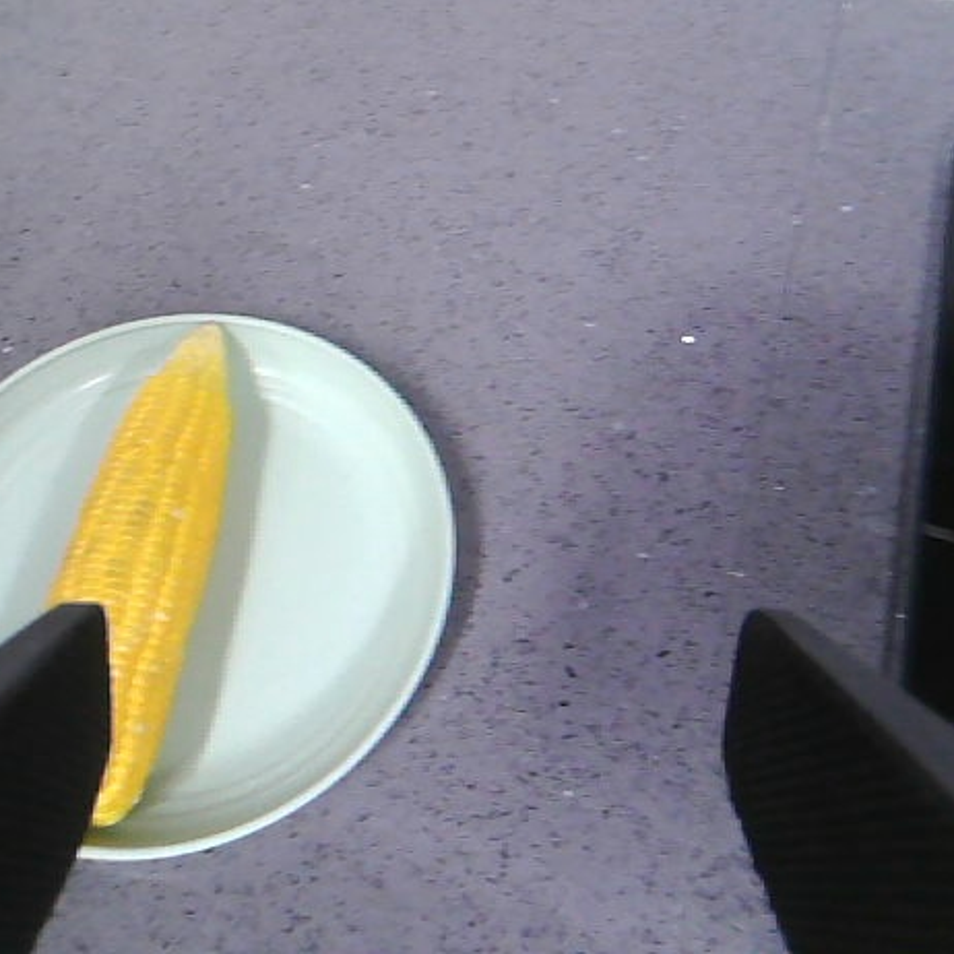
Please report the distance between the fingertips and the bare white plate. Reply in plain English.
9.6 in.
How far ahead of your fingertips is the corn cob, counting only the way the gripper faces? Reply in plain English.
The corn cob is 7.4 in ahead.
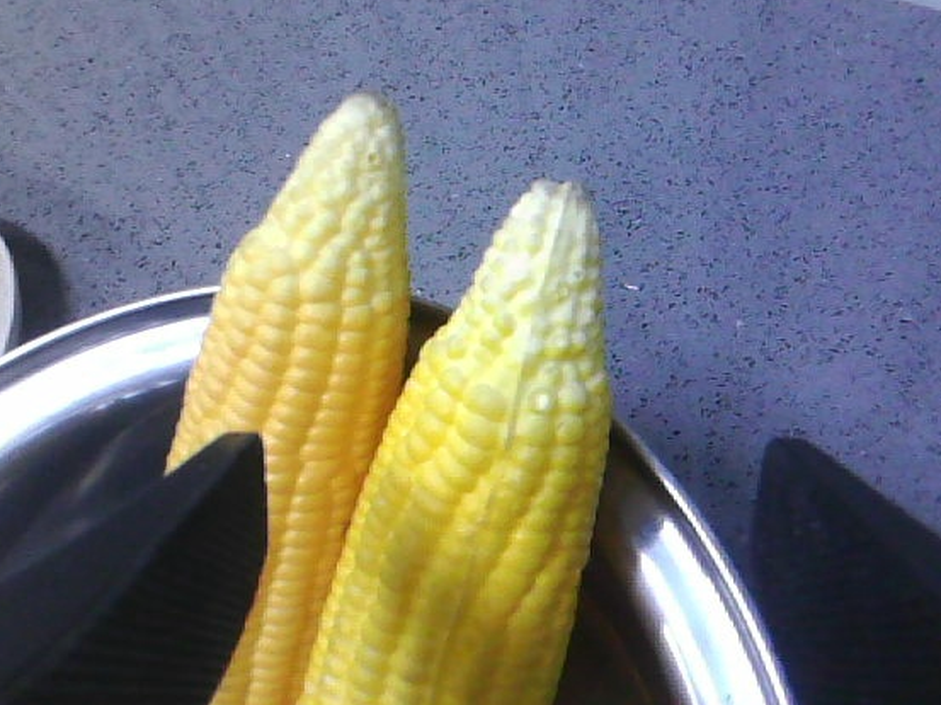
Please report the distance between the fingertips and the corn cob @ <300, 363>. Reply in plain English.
2.5 in.
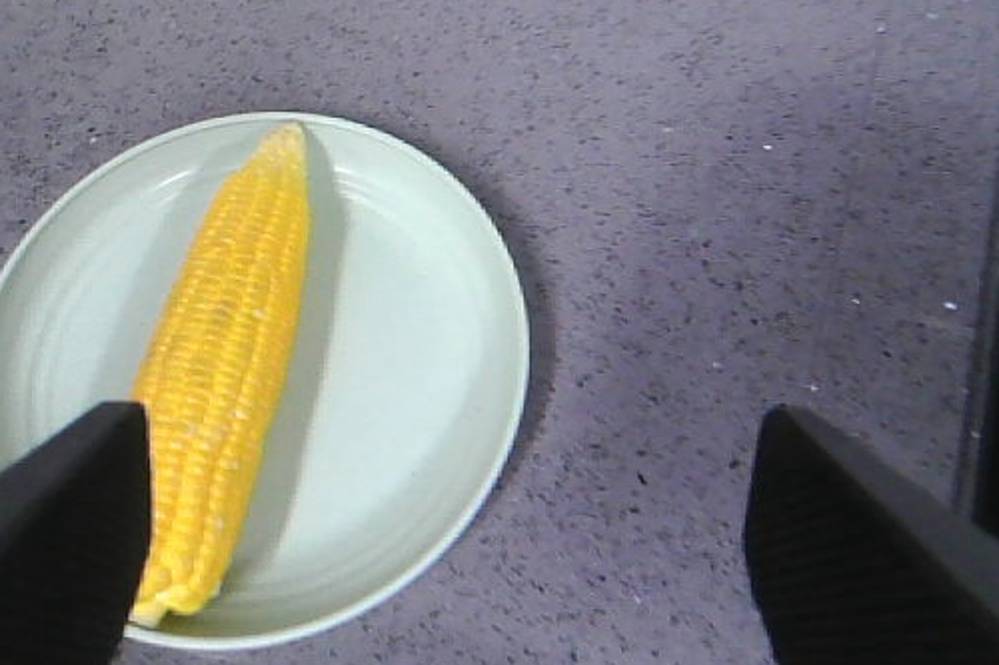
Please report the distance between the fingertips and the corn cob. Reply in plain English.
8.4 in.
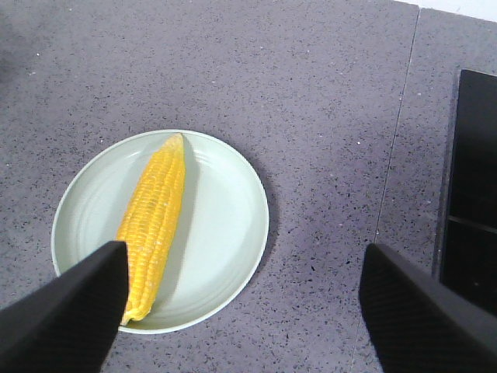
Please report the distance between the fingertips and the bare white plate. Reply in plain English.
9.6 in.
